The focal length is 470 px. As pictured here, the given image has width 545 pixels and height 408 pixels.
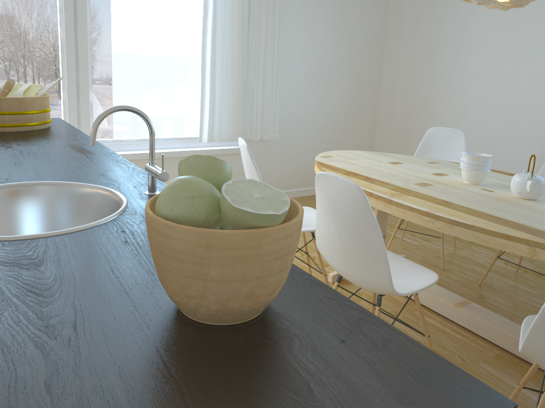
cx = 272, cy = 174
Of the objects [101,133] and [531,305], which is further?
[101,133]

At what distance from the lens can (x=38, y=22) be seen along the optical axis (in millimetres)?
3235

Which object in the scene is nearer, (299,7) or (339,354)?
(339,354)

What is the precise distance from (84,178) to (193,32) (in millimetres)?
2871

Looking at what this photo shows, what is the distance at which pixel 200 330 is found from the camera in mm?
580

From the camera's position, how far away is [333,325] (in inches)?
24.0

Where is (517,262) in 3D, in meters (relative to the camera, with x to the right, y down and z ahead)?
(1.76, 0.63, 3.39)

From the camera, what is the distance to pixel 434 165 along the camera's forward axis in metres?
2.93

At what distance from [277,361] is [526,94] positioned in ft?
12.9

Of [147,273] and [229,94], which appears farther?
[229,94]

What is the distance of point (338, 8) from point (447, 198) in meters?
2.93

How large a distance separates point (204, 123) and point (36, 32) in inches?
53.9

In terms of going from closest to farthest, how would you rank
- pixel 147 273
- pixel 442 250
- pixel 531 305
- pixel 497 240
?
pixel 147 273 → pixel 497 240 → pixel 531 305 → pixel 442 250

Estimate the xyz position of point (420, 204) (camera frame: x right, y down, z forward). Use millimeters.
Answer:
(636, 131, 2028)

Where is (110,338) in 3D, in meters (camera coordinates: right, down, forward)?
(-0.19, 0.19, 0.55)

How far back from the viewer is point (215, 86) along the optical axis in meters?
3.92

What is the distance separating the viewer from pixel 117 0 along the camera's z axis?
3.49 meters

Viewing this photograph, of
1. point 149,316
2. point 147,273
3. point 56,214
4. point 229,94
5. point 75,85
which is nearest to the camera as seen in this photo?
point 149,316

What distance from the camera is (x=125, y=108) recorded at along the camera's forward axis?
3.51ft

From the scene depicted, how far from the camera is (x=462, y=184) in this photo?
2.47 metres

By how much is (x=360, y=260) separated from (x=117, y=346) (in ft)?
4.30

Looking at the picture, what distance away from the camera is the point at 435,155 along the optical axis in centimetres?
353

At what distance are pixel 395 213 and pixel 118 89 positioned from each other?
8.10ft
